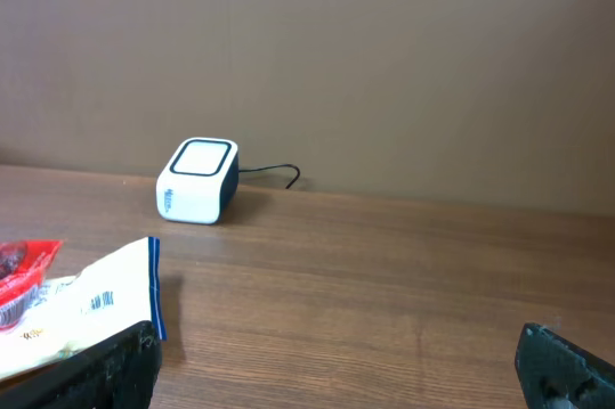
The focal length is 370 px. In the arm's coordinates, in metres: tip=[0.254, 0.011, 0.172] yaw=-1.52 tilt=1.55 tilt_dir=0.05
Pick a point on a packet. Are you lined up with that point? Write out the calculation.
Packet: at (92, 303)
Going straight down, the gripper lands: below the picture
Offset right in the picture ≈ -0.186 m
Offset up in the picture ≈ 0.156 m
Picture right, in the arm's axes = (cos(yaw), sin(yaw)) = (cos(-1.52), sin(-1.52)) = (0.051, -0.999)
Picture up, in the arm's axes = (-sin(yaw), cos(yaw)) = (0.999, 0.051)
Move = offset right × picture right + offset up × picture up = -0.186 × (0.051, -0.999) + 0.156 × (0.999, 0.051) = (0.146, 0.194) m
New position = tip + move = (0.254, 0.011) + (0.146, 0.194) = (0.400, 0.205) m
Length of the move = √(0.146² + 0.194²) = 0.243 m
Lined up (within 0.02 m)? 0.243 ≥ 0.02, so no
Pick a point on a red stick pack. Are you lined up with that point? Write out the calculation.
Red stick pack: at (14, 262)
Going straight down, the gripper lands: below the picture
Offset right in the picture ≈ -0.269 m
Offset up in the picture ≈ 0.186 m
Picture right, in the arm's axes = (cos(yaw), sin(yaw)) = (cos(-1.52), sin(-1.52)) = (0.051, -0.999)
Picture up, in the arm's axes = (-sin(yaw), cos(yaw)) = (0.999, 0.051)
Move = offset right × picture right + offset up × picture up = -0.269 × (0.051, -0.999) + 0.186 × (0.999, 0.051) = (0.172, 0.278) m
New position = tip + move = (0.254, 0.011) + (0.172, 0.278) = (0.426, 0.289) m
Length of the move = √(0.172² + 0.278²) = 0.327 m
Lined up (within 0.02 m)? 0.327 ≥ 0.02, so no
